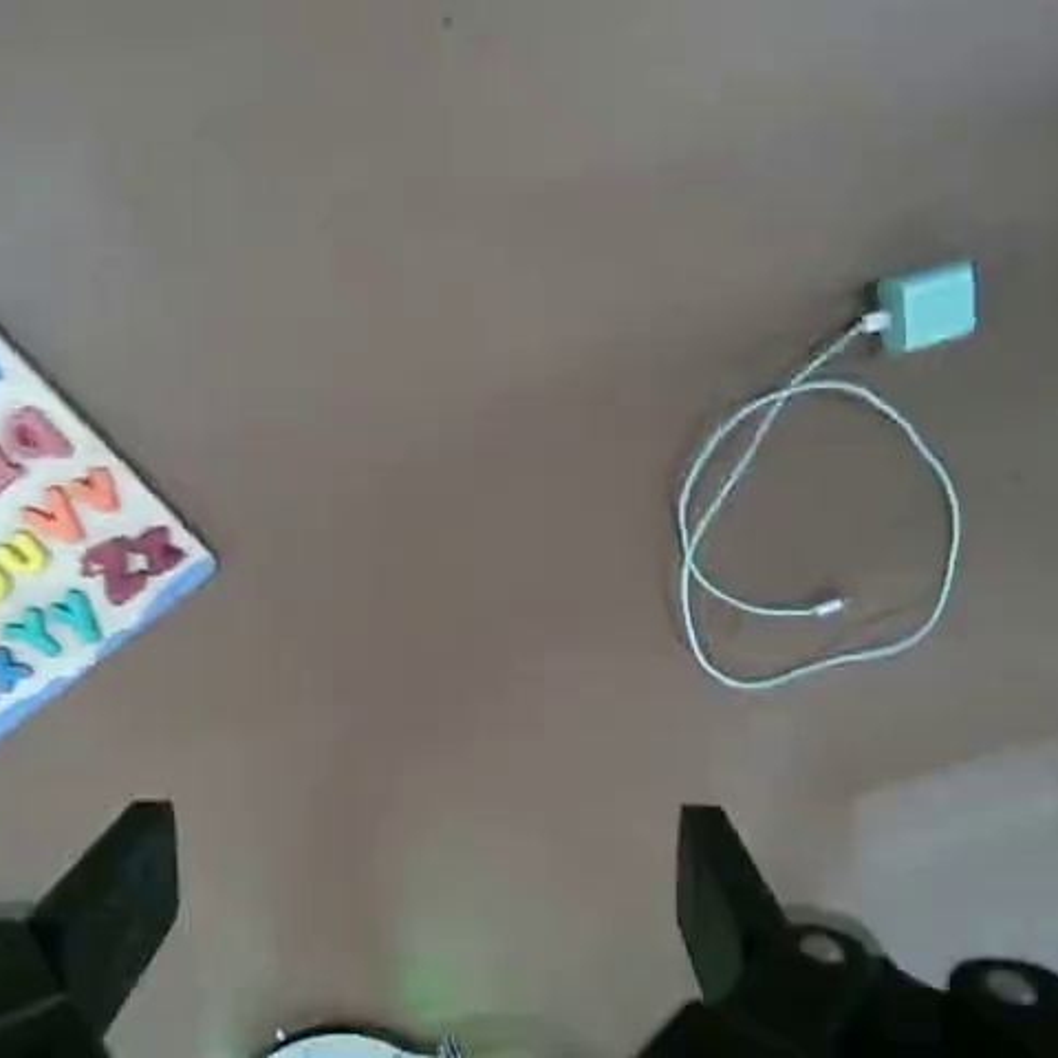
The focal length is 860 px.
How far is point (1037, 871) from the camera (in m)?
0.693
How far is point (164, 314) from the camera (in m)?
0.461
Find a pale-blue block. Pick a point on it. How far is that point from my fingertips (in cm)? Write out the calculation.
Where the fingertips would meet: pixel (432, 818), depth ~ 15.6 cm
Pale-blue block: pixel (931, 307), depth ~ 48.1 cm
Forward = object depth - fingertip depth = 48.1 - 15.6 = 32.5 cm
Right of the fingertips ~ 26.5 cm
Down from the fingertips ~ -18.3 cm
Straight-line distance = sqrt(forward**2 + right**2 + down**2) = sqrt(32.5**2 + 26.5**2 + (-18.3)**2) = 45.8 cm
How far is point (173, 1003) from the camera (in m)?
0.642
